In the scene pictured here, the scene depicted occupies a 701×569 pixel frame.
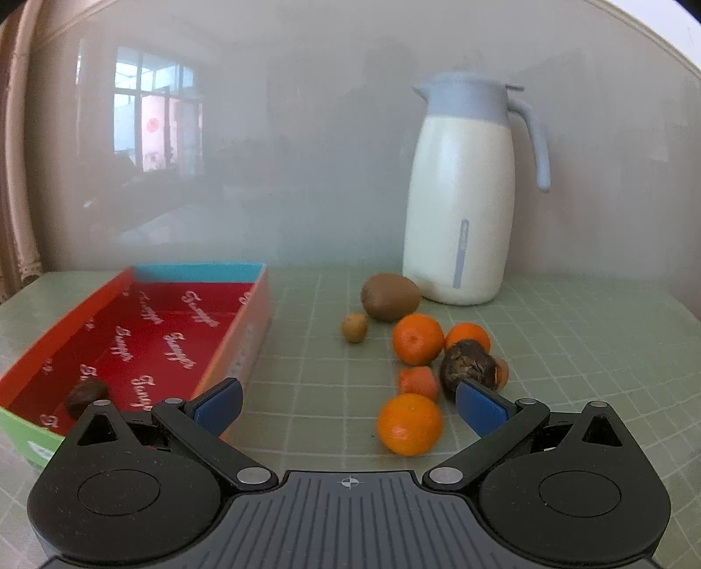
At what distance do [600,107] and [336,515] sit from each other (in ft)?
2.014

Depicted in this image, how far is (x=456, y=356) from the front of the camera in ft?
0.721

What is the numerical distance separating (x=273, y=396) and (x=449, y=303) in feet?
0.730

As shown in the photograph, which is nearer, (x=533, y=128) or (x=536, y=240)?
(x=533, y=128)

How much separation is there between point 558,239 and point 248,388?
492 millimetres

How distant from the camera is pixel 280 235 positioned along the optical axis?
0.462 metres

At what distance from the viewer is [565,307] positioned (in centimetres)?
36.1

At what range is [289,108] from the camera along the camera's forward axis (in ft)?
1.259

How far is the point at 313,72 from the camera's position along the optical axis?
361 millimetres

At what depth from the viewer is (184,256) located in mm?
478

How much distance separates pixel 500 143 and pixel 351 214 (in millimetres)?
227

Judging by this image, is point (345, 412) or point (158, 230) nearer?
point (345, 412)

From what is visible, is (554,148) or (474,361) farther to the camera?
(554,148)

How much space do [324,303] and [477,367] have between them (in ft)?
0.647

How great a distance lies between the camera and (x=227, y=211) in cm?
44.8

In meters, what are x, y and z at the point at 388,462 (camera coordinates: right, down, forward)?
(0.023, 0.096, 0.179)

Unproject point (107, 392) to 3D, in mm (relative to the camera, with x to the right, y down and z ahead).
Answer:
(-176, 65, 183)

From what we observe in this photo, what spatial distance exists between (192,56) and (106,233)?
1.102 ft

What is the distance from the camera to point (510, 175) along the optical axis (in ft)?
1.019

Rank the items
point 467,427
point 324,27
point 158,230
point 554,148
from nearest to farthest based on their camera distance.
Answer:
point 467,427, point 324,27, point 554,148, point 158,230

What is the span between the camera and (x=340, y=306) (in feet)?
1.173

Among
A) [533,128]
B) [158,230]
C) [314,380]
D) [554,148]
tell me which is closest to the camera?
[314,380]

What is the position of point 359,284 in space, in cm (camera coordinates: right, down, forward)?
(1.2, -2.3, 41.1)
